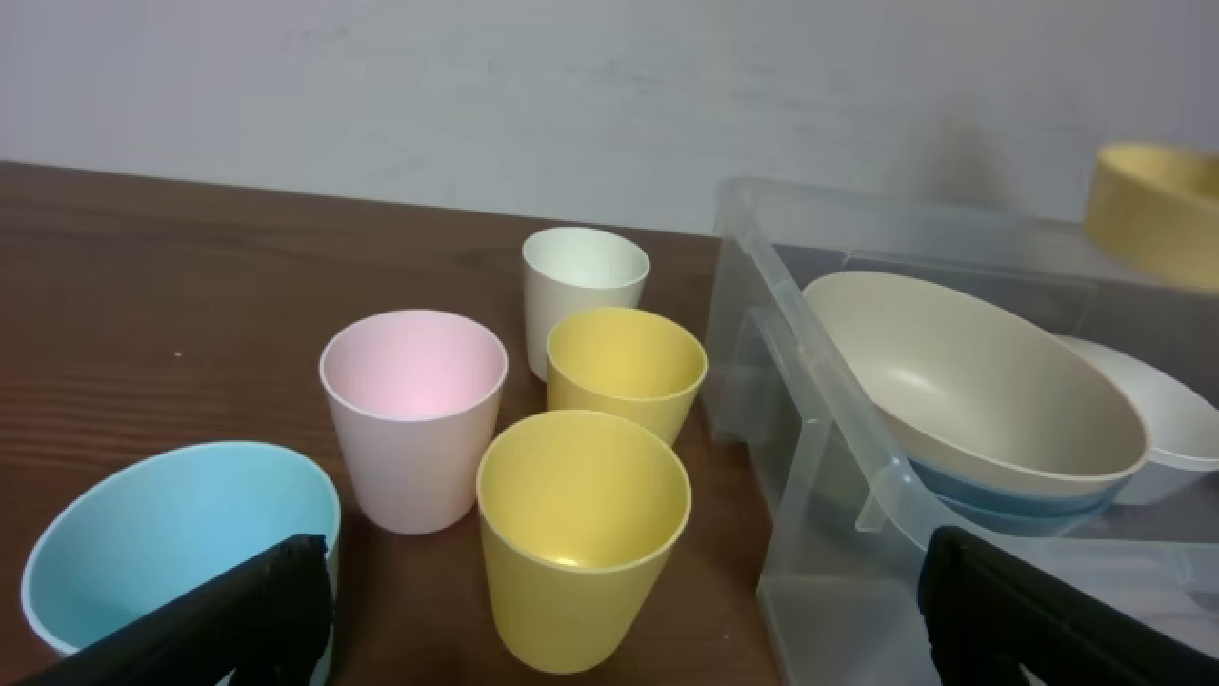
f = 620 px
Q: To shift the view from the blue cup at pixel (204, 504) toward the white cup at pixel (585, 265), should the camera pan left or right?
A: right
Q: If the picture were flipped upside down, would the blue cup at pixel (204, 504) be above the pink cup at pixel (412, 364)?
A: yes
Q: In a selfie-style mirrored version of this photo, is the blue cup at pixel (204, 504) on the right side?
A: yes
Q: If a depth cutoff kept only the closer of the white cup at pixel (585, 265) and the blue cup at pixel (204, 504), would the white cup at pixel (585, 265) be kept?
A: no
